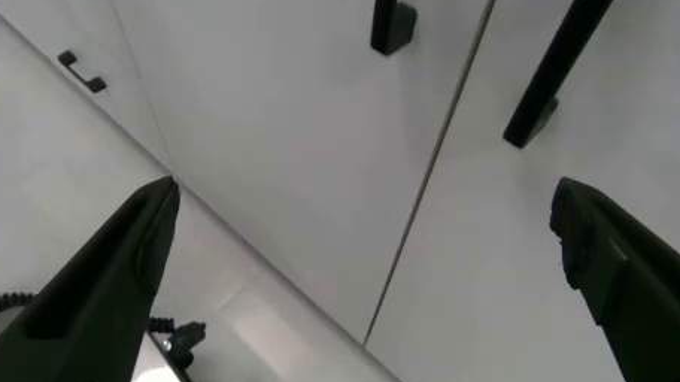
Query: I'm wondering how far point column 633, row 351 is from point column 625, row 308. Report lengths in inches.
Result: They're about 0.3 in apart.
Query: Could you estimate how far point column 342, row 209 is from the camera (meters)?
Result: Roughly 0.423 m.
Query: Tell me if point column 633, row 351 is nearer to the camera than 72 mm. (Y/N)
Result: N.
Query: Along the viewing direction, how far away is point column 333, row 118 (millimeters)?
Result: Looks like 342 mm.
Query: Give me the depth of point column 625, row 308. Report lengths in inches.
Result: Its depth is about 3.6 in.
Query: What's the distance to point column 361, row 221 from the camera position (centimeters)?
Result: Roughly 41.1 cm from the viewpoint.
